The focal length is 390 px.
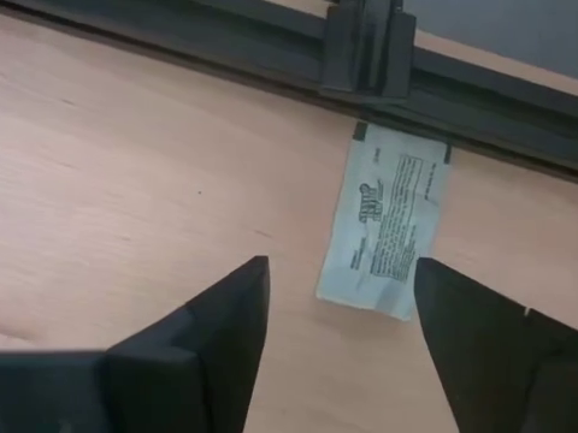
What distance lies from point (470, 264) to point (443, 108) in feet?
0.171

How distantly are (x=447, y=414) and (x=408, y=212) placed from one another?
68 millimetres

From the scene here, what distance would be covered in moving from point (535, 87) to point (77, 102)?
14.2 centimetres

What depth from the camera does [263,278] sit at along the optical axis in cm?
9.4

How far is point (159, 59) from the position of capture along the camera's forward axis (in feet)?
0.424

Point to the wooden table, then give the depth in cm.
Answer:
[102,181], 12.7 cm

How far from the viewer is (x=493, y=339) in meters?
0.068

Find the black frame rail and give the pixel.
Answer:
(548,102)

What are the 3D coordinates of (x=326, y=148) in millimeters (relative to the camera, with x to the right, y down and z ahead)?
(13, -23, 130)

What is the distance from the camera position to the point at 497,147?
126 mm

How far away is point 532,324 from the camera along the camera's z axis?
0.067 meters

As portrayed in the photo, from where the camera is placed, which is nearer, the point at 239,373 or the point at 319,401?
the point at 239,373

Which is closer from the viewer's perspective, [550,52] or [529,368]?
[529,368]

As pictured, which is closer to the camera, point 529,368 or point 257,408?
point 529,368

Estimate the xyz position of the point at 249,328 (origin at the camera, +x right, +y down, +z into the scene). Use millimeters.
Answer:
(-8, 24, 85)

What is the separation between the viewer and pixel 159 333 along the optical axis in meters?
0.066

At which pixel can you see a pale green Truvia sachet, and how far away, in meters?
(384, 225), 0.129 meters

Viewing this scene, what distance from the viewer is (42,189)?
12.6cm

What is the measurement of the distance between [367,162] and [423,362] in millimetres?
68

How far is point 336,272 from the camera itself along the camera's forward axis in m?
0.127
